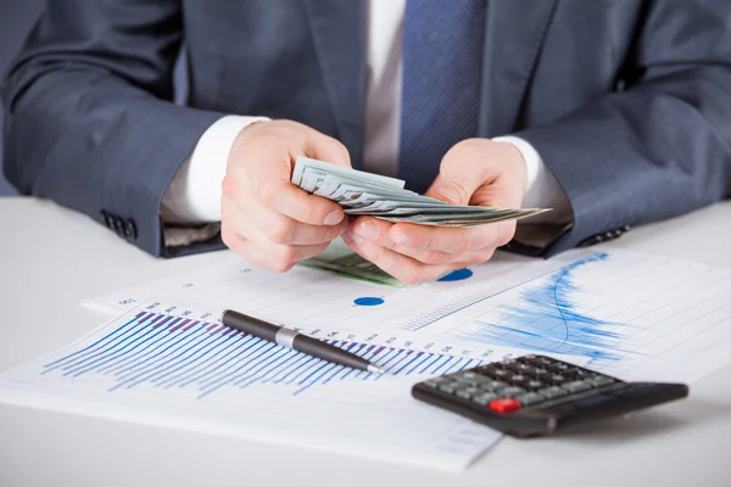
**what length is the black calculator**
about 5.4 inches

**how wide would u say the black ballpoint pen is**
about 0.4 inches

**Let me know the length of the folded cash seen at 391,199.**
about 5.9 inches

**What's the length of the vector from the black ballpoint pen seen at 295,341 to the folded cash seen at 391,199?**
about 4.0 inches

